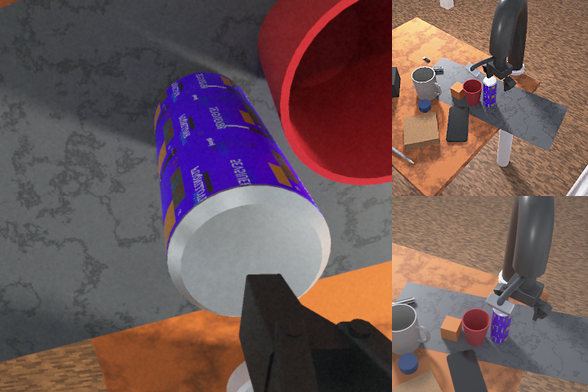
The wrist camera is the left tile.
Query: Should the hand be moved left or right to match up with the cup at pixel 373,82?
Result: Right
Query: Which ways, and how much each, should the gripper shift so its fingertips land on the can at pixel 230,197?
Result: Right 3.8cm; up 2.0cm; forward 2.6cm
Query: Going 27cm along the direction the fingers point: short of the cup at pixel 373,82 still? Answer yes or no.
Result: No
